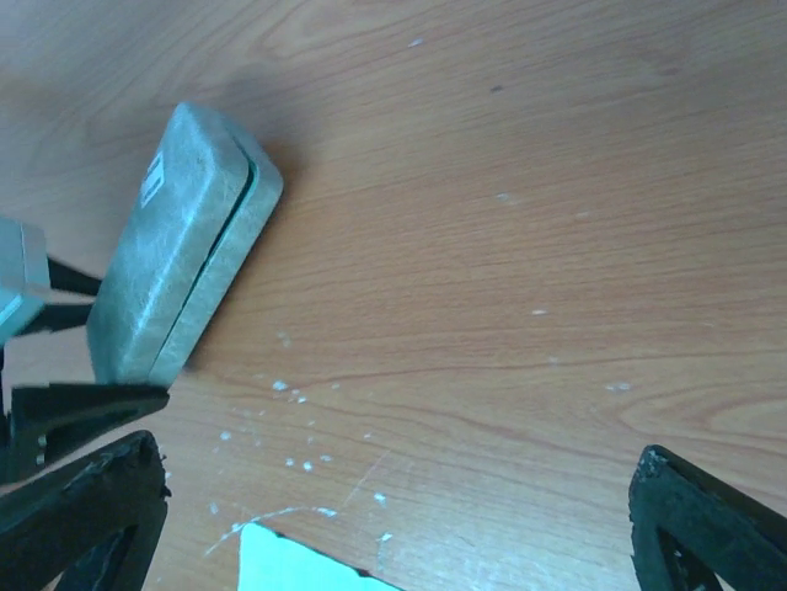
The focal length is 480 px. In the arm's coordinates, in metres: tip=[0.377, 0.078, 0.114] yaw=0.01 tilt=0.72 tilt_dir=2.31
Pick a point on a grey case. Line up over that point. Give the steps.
Grey case: at (212, 185)
Where the gripper would land: (538, 384)
Offset right in the image: about -0.135 m
Offset up in the image: about 0.087 m
Image right, in the arm's axes = (cos(yaw), sin(yaw)) = (cos(0.01), sin(0.01)) = (1.000, 0.010)
Image up, in the arm's axes = (-sin(yaw), cos(yaw)) = (-0.010, 1.000)
Move = offset right * image right + offset up * image up = -0.135 * (1.000, 0.010) + 0.087 * (-0.010, 1.000) = (-0.136, 0.086) m
Target = tip + move = (0.377, 0.078) + (-0.136, 0.086) = (0.241, 0.164) m
Length of the move = sqrt((-0.136)^2 + 0.086^2) = 0.161 m
Lined up before moving (within 0.02 m)? 0.161 >= 0.02, so no
